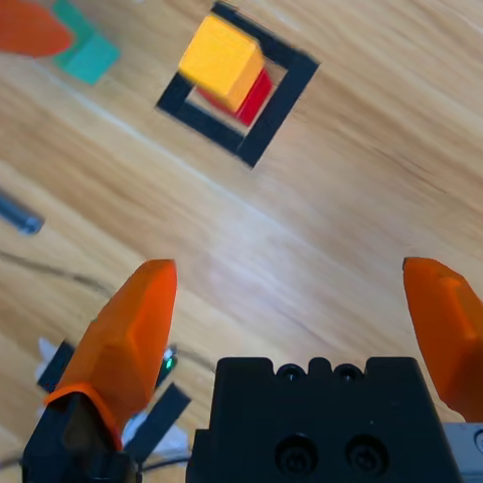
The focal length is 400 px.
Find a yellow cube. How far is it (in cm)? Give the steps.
Location: (221, 60)
Edges: (190, 43), (254, 81)
Span in the image = √((254 - 190)² + (81 - 43)²) = 74 px
True span ≈ 4.9 cm
Depth = focal length · true span / span in the image = 400 · 4.9 / 74 = 26.5 cm
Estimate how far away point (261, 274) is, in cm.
34.2
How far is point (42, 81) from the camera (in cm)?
35.0
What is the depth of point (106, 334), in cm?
10.0
